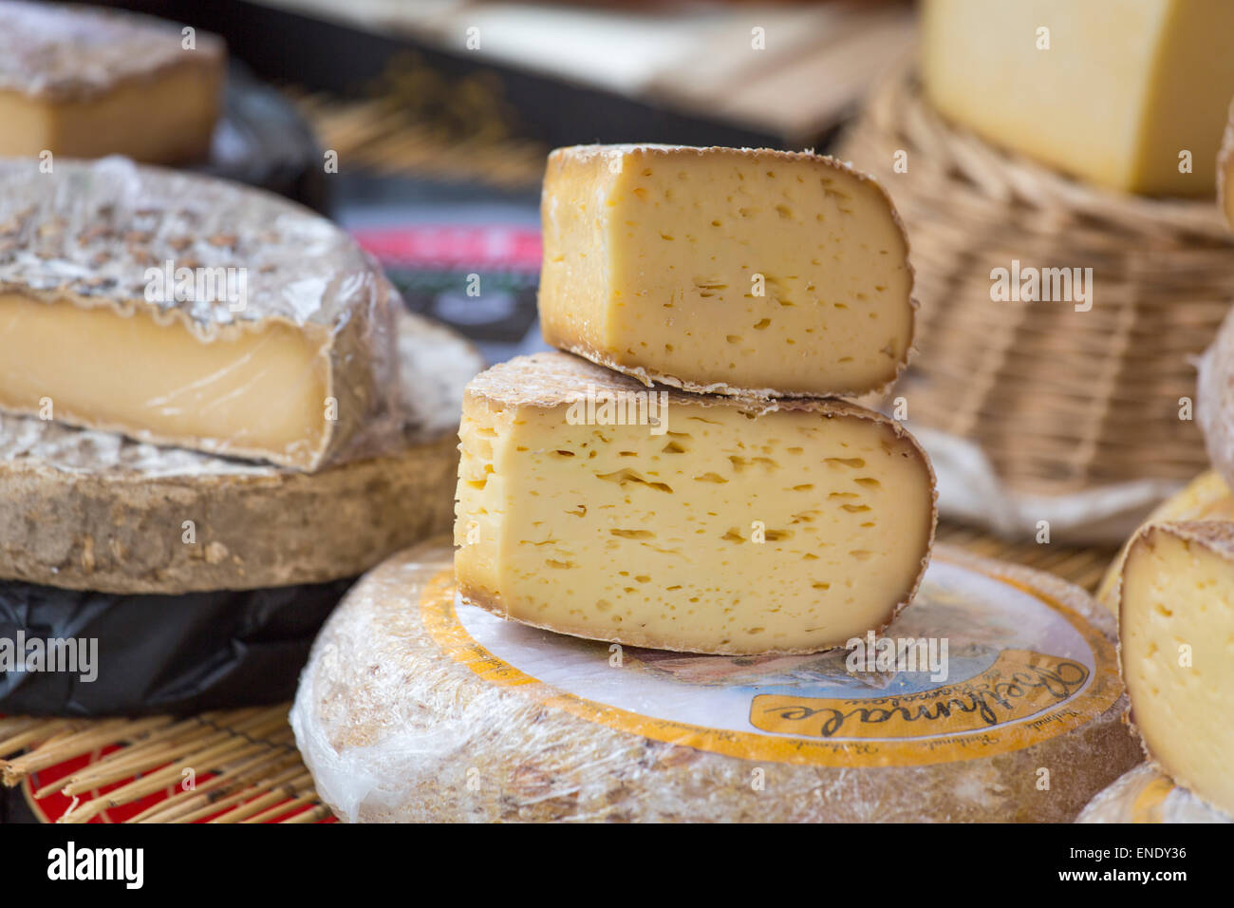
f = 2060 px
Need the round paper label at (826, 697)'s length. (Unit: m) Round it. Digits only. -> 0.22
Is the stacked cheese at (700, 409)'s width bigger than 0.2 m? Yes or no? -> no
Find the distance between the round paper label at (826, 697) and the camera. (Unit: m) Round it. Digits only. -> 0.64
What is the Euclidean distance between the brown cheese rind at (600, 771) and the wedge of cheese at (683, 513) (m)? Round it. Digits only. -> 0.09
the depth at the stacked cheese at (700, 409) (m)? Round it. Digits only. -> 0.64
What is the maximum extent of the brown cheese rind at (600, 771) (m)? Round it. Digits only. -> 0.25
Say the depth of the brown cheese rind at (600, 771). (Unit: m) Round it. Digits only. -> 0.61
